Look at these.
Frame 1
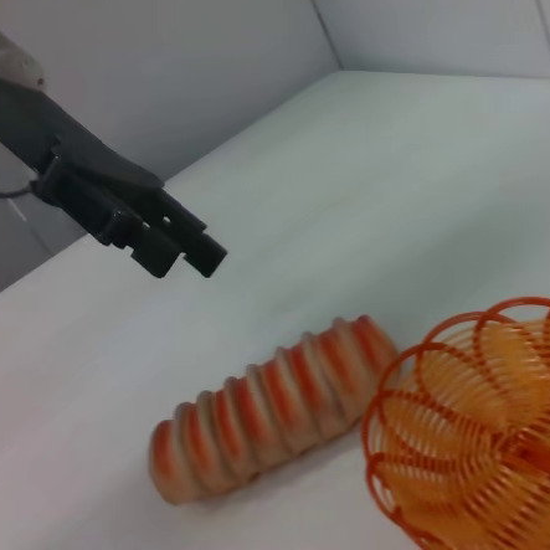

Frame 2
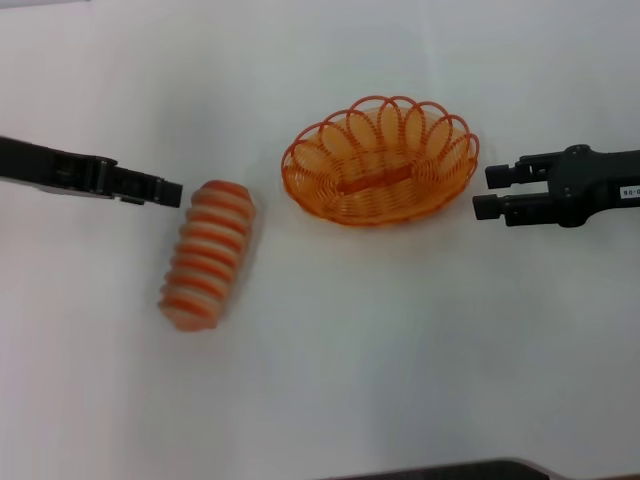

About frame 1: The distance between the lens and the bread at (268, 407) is 38cm.
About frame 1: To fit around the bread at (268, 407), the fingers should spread 6cm.
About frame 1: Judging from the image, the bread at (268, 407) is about 14cm long.
